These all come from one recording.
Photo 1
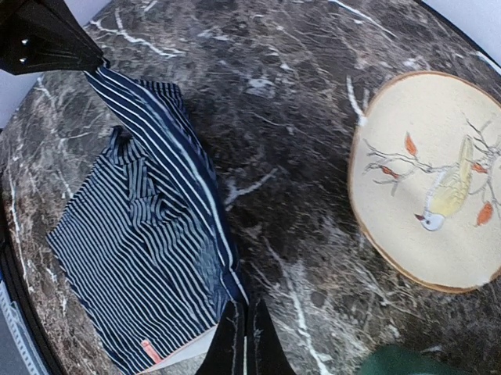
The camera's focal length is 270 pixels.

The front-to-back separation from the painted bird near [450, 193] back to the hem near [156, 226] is 74mm.
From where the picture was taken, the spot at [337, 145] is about 237mm away.
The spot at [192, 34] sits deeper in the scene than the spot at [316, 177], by 74mm.
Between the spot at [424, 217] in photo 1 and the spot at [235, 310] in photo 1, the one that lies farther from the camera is the spot at [424, 217] in photo 1.
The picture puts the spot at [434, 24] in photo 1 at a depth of 227mm.
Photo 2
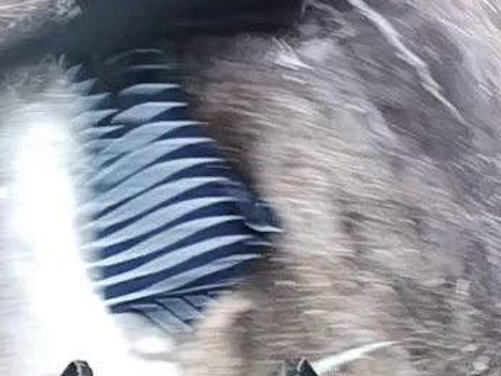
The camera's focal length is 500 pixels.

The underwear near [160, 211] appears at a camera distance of 171mm.
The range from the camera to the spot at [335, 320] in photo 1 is 208mm.
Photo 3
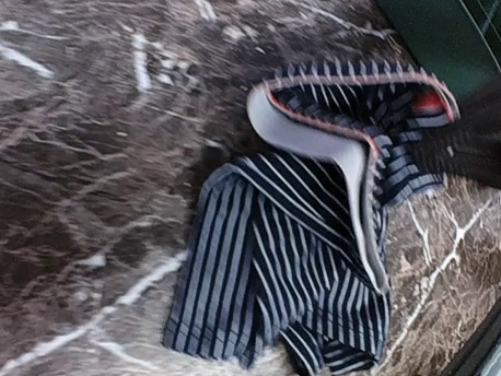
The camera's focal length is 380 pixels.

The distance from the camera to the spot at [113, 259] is 180mm.
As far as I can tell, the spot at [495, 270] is 378mm from the camera.
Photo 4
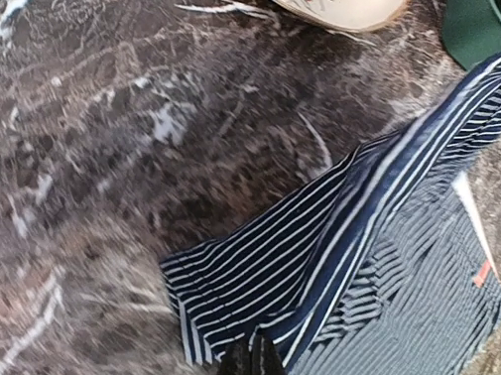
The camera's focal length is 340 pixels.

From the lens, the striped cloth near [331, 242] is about 109mm away.
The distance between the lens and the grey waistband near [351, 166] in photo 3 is 178mm.
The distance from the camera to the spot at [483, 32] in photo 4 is 239mm.
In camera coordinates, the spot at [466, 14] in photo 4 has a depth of 251mm.
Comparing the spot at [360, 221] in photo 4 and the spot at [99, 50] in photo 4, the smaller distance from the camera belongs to the spot at [360, 221] in photo 4.
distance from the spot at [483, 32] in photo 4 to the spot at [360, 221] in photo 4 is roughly 268mm
